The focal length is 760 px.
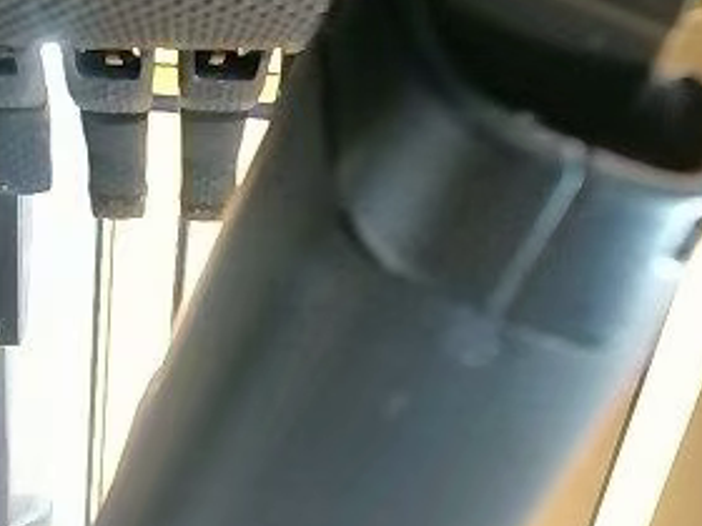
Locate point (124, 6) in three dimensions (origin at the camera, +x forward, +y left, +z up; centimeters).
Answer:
(7.3, 2.2, 2.5)

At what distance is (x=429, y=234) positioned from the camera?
4.7 centimetres

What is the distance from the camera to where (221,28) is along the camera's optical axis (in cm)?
8.4

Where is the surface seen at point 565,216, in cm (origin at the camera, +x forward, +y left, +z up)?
(4.8, -1.2, 0.3)

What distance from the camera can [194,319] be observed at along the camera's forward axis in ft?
0.18

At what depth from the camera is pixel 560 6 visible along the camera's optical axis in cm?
5.2

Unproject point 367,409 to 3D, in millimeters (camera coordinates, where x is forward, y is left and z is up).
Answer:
(52, -1, -10)

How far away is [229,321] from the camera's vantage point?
5.3 centimetres

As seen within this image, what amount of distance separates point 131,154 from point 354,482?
0.401ft

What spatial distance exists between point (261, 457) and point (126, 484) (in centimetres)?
1.4

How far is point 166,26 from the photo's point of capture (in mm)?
82

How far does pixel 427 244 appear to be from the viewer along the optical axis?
47 mm

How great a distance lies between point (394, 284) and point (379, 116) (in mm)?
10

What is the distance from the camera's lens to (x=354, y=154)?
4.8cm

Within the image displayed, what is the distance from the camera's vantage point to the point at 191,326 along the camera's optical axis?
5.6 centimetres

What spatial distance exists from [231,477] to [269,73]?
0.10 metres
